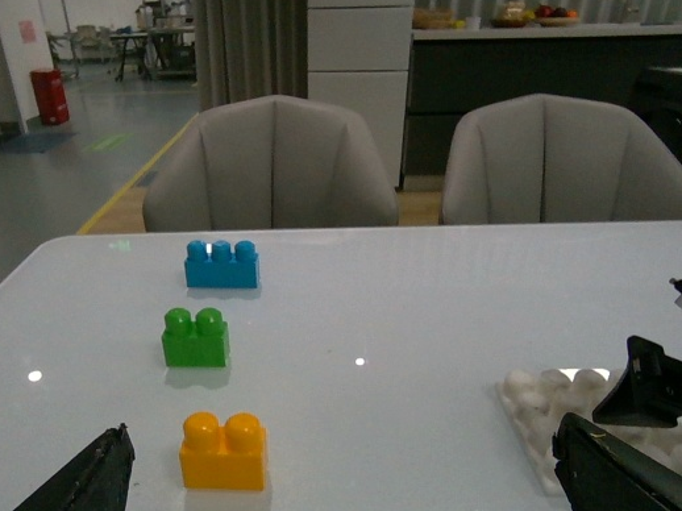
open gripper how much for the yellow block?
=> Somewhere near 6.5cm.
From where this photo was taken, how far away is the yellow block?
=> Maybe 39.3cm.
